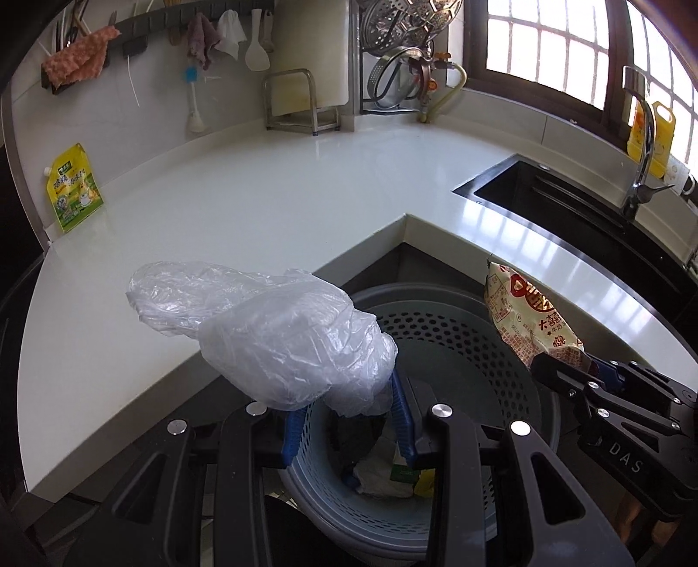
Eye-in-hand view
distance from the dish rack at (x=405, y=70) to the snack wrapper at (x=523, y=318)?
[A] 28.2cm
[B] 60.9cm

B

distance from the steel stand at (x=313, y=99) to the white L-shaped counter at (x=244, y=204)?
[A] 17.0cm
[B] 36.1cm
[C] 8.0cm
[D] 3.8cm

B

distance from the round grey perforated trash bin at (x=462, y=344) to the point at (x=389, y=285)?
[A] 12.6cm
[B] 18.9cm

A

